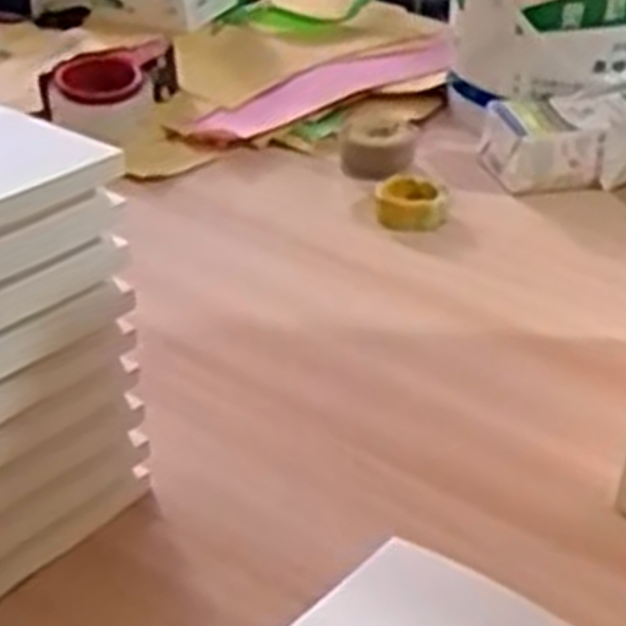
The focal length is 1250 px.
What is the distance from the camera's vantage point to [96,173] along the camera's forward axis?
0.661 metres

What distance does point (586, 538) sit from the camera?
0.760 meters

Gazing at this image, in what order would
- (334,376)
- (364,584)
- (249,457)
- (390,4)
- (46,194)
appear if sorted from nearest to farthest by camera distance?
(364,584) → (46,194) → (249,457) → (334,376) → (390,4)

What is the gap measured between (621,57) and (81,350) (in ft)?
2.290

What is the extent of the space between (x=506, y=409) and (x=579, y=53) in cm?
44.7

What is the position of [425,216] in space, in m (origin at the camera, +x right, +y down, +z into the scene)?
(0.097, -0.083, 1.070)

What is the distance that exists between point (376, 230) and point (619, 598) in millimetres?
425

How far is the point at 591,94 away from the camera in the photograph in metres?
1.183

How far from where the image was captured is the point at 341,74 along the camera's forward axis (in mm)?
1285

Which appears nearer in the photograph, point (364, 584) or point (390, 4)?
point (364, 584)

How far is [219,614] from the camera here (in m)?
0.687

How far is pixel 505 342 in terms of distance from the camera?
932 millimetres

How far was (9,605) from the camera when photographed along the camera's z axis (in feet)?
2.223

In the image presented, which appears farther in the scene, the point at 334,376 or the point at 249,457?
the point at 334,376

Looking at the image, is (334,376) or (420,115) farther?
(420,115)

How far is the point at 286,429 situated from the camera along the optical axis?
832 mm

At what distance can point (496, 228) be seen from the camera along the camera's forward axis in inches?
42.69

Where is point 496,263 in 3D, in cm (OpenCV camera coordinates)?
(15.2, -4.1, 103.5)

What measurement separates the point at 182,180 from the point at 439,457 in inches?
16.08

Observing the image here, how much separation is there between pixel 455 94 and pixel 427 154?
0.105 m

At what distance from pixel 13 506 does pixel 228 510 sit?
140 mm

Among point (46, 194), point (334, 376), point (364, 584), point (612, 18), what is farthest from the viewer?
point (612, 18)

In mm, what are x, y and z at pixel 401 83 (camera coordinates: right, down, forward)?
(91, -235, 1285)
